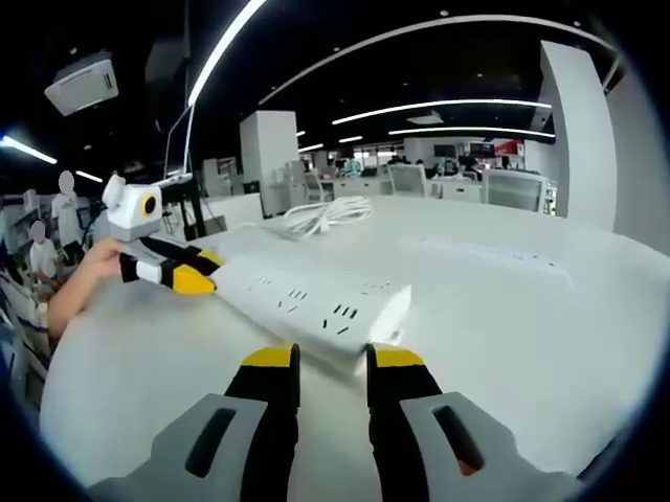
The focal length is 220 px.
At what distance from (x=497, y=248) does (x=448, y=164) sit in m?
4.808

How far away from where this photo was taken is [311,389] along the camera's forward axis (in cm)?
11.8

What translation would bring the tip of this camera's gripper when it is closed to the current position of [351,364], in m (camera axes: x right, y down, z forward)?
(0.000, 0.019, 0.000)

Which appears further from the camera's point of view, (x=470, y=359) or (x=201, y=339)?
(x=201, y=339)

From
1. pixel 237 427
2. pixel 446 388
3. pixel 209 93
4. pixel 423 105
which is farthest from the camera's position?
pixel 423 105

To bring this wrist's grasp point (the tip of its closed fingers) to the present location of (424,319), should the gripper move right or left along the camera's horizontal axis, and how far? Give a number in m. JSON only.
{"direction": "right", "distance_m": 0.068}

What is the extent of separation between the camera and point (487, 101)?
276.3 centimetres

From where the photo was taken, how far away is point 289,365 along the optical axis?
0.086m

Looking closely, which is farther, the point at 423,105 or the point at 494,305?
the point at 423,105

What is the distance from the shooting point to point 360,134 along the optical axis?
4.782 m

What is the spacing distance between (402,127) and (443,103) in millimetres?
1248

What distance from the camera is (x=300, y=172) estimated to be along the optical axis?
11.949ft

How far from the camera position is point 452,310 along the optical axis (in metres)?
0.178

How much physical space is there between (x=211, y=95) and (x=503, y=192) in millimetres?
4578

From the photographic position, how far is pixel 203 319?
189 millimetres

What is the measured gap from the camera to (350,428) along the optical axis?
89 mm

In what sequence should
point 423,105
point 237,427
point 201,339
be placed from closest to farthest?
point 237,427 < point 201,339 < point 423,105

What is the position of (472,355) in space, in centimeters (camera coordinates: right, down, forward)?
(10.2, 7.7, 12.4)

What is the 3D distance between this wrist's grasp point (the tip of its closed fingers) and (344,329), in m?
0.014

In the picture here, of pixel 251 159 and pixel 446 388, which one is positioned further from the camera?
pixel 251 159

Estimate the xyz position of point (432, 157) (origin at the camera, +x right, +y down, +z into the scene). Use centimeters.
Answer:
(223.4, -207.5, 430.6)

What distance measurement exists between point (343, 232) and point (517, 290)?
0.320 metres

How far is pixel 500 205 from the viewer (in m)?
1.073

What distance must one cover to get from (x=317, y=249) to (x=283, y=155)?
14.961 feet

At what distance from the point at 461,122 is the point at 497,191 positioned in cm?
429.4

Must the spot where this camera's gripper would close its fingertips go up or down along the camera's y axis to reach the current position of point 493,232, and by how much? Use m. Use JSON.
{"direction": "up", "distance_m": 0.090}

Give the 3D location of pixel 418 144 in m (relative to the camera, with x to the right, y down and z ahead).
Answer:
(1.948, -2.412, 4.414)
